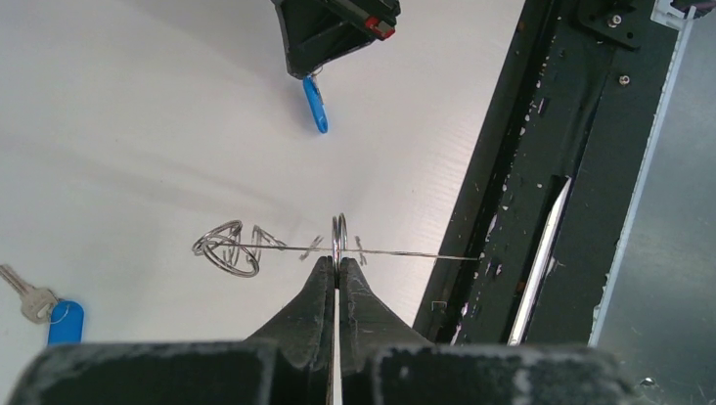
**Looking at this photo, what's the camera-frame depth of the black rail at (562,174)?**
15.0 inches.

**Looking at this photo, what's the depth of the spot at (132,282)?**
12.3 inches.

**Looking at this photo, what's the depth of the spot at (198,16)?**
13.4 inches.

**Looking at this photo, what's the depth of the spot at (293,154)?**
13.5 inches.

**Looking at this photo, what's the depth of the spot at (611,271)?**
15.0 inches.

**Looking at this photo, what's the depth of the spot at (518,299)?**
14.4 inches.

